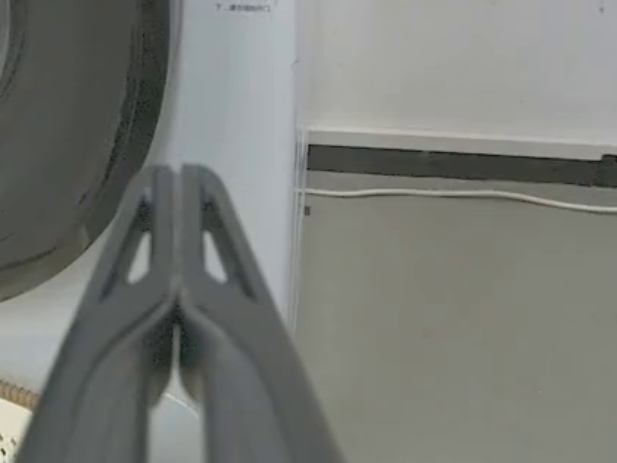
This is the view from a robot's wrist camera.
- is point [498, 12] further away than 120 centimetres from cam
- No.
- Give the depth of point [504, 347] relative to the camera.
- That's 82.1 centimetres.
- Give me the depth of point [357, 283].
- Looks like 89.0 centimetres.
- In this picture, how far from the camera is point [404, 61]?
- 95.8 centimetres from the camera.
